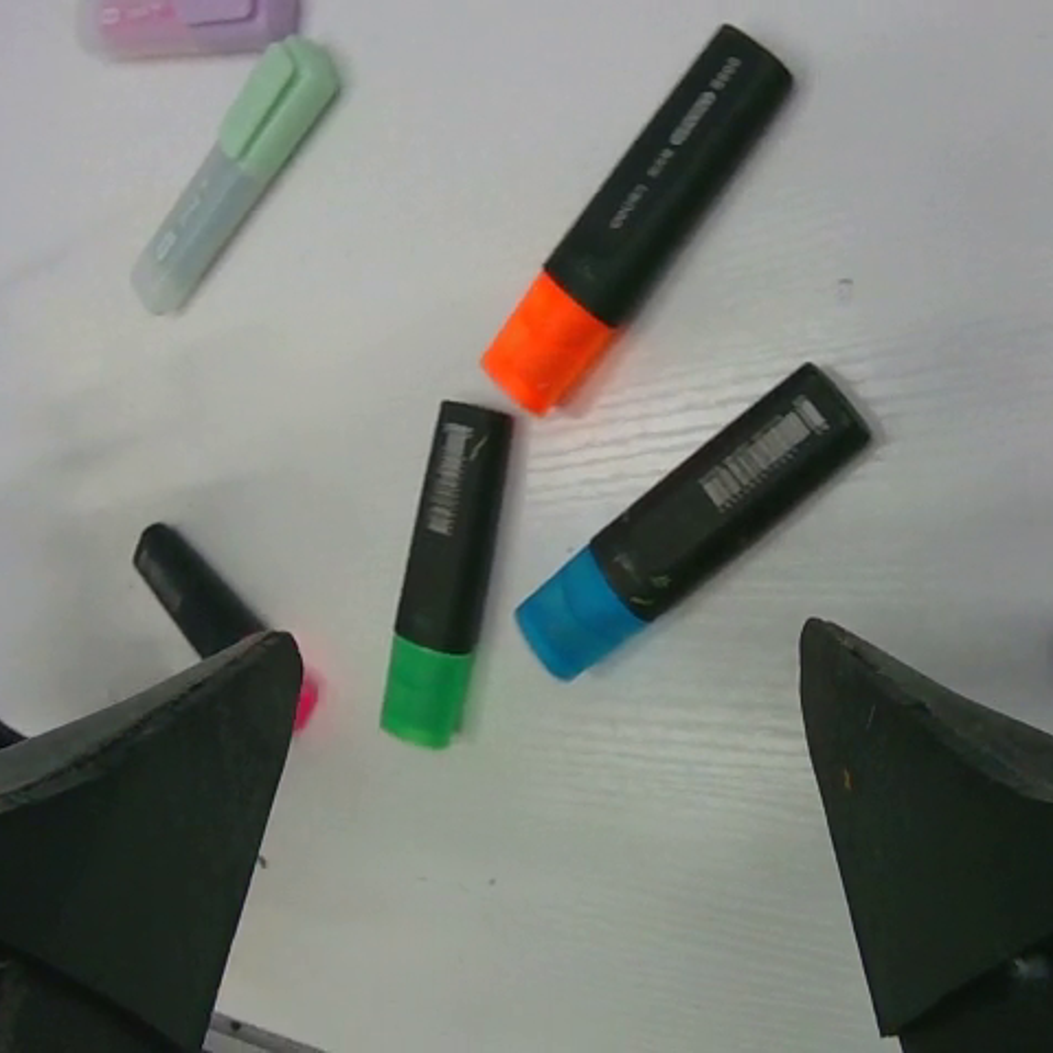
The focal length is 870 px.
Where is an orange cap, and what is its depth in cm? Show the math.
Location: (553, 347)
Edges: (506, 393), (580, 306)
Size in the image = sqrt((580 - 506)**2 + (393 - 306)**2) = 114 px
Real size ~ 3.1 cm
Depth = focal length * real size / size in the image = 870 * 3.1 / 114 = 23.7 cm
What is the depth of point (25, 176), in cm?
38.1
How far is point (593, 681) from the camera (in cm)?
24.9
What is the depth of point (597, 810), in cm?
25.2
